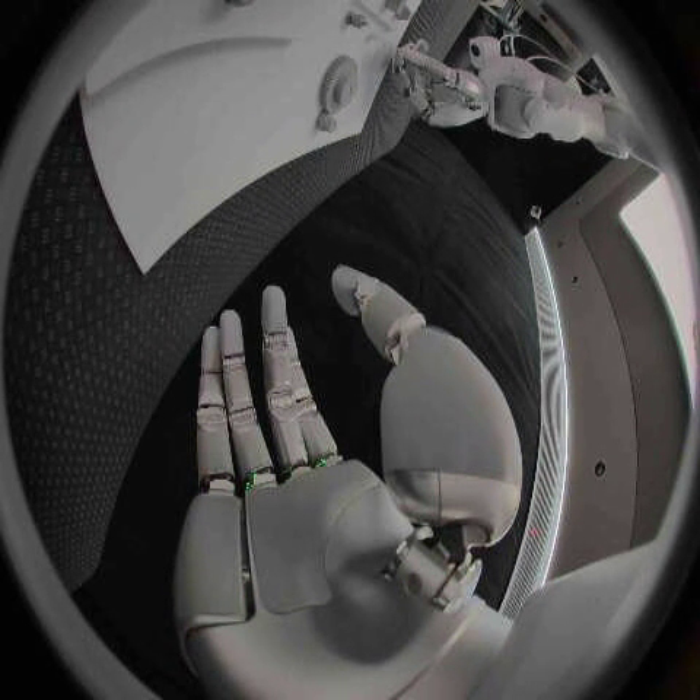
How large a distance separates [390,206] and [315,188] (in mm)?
415

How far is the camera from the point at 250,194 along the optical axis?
0.507ft

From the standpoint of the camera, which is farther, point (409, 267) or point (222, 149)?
point (409, 267)

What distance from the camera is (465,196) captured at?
68.1 cm

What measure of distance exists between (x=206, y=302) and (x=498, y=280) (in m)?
1.05

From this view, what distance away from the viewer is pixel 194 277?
151 mm

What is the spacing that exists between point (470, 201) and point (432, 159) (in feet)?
0.76

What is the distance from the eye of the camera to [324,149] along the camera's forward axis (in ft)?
0.66

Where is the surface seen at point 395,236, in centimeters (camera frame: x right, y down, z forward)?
(16.1, -27.9, 56.4)

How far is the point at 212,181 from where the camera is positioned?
109 millimetres

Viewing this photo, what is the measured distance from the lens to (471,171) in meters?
0.71

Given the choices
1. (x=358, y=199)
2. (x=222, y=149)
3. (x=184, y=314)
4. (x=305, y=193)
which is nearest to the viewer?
(x=222, y=149)

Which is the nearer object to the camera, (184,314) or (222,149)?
(222,149)

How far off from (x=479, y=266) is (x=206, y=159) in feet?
2.96

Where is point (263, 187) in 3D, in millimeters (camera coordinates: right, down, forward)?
(-81, -130, 163)

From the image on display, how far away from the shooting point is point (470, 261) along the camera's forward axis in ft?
2.19

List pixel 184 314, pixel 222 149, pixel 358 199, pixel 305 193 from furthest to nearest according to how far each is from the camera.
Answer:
1. pixel 358 199
2. pixel 305 193
3. pixel 184 314
4. pixel 222 149

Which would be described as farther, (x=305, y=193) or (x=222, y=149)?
(x=305, y=193)

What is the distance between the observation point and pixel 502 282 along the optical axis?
751 millimetres

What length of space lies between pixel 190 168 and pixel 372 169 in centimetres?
64.4

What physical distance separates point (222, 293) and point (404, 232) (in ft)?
1.83

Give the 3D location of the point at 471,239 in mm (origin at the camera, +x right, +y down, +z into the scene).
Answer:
(534, -367, 678)

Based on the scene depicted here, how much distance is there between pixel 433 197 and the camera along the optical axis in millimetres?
620
